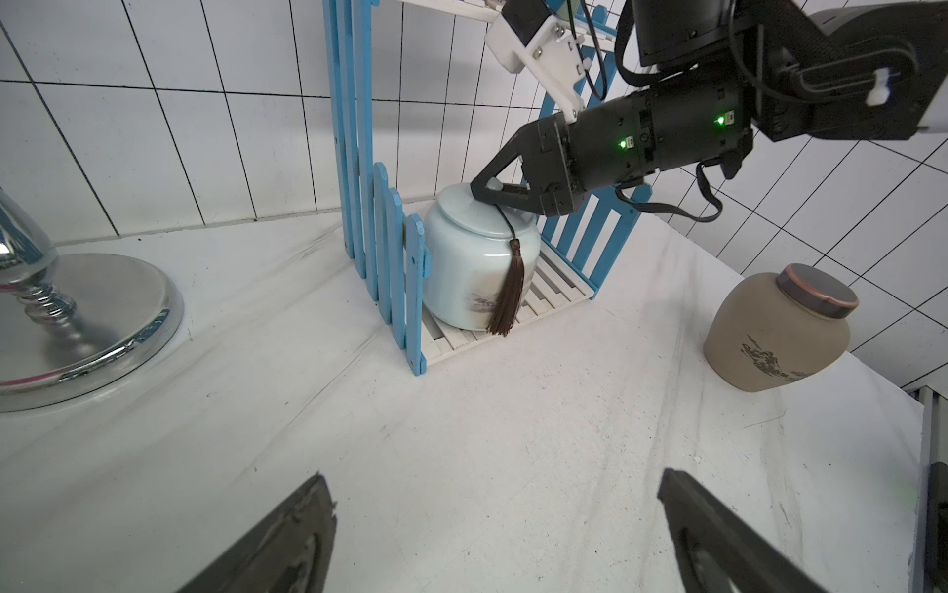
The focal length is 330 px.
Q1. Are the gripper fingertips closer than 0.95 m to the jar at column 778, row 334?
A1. Yes.

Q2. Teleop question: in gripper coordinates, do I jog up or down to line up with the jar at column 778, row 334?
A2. Down.

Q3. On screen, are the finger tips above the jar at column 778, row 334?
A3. No.

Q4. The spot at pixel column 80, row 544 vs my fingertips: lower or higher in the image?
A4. Lower.

